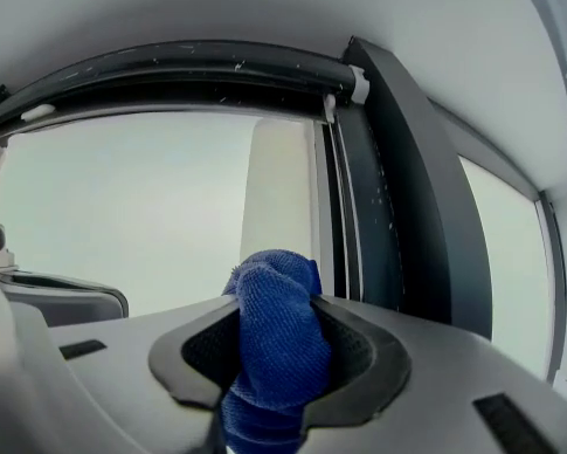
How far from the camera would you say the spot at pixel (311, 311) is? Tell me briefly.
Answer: Depth: 8.8 cm.
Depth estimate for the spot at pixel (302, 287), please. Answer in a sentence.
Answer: I'd say 9.8 cm.
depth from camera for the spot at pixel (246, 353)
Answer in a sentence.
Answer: The depth is 7.6 cm.
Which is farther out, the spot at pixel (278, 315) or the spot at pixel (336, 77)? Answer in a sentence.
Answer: The farther one is the spot at pixel (336, 77).
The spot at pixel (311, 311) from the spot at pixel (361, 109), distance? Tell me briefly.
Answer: Straight line: 19.1 cm.
